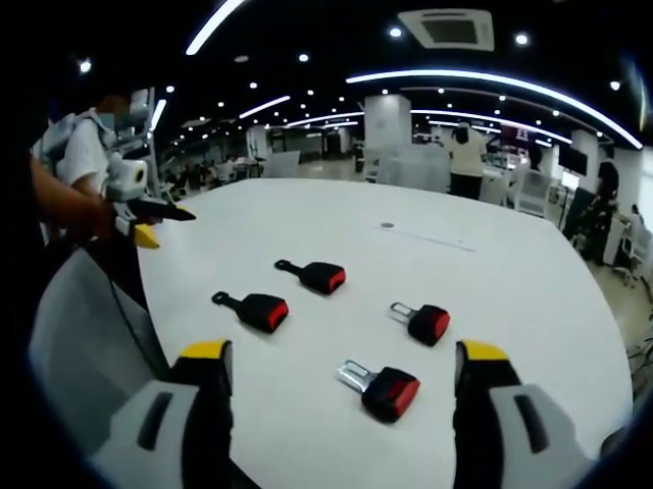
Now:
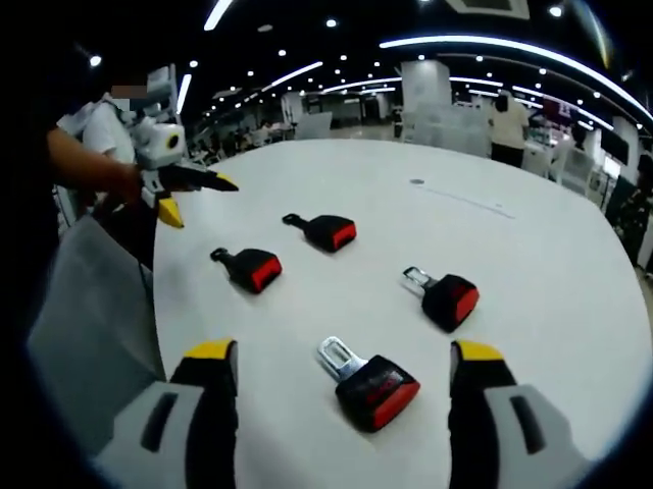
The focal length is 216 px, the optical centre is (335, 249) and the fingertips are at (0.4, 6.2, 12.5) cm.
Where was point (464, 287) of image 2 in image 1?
[438, 313]
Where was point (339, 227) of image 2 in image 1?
[332, 274]
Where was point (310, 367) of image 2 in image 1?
[332, 385]
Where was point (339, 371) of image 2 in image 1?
[358, 384]
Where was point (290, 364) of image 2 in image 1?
[315, 385]
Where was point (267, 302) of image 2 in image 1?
[281, 339]
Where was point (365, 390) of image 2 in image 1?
[384, 391]
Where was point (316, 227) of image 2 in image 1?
[311, 273]
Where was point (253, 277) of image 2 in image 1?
[269, 320]
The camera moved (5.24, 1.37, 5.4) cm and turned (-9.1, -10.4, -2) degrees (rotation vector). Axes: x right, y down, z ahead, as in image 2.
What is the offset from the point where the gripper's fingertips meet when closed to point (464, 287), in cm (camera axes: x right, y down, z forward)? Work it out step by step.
Match in image 1: (438, 313)
Lens distortion: too large to triangulate
Depth by eye ≈ 17.7 cm
Right of the camera ≈ 12.3 cm
Down from the camera ≈ 3.7 cm
From the fingertips = (right, down, depth) − fingertips = (12.3, 3.7, 17.7) − (0.4, 6.2, 12.5) = (11.9, -2.5, 5.2) cm
Between the fingers? no
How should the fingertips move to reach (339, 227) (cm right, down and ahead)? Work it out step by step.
Match in image 1: (332, 274)
Lens distortion: small
Corrected for the turn = (332, 274) rotated by (9.1, 10.4, 2) degrees = (371, 240)
Parallax in x = 371 − 339 = 32 px
Pixels from centre = 371 − 335 = 36 px
Depth = (focal length × move right − pixels from centre × move ahead) / parallax = (216 × 5.24 − 36 × 5.4) / 32 = (1131.84 − 194.4) / 32 = 937.44 / 32 = 29.3 cm
Right of the camera = (x − centre x) × depth / focal length = (339 − 335) × 29.3 / 216 = 0.5 cm
Down from the camera = (y − centre y) × depth / focal length = (227 − 249) × 29.3 / 216 = -3.0 cm
From the fingertips = (right, down, depth) − fingertips = (0.5, -3.0, 29.3) − (0.4, 6.2, 12.5) = (0.1, -9.2, 16.8) cm
Between the fingers? no
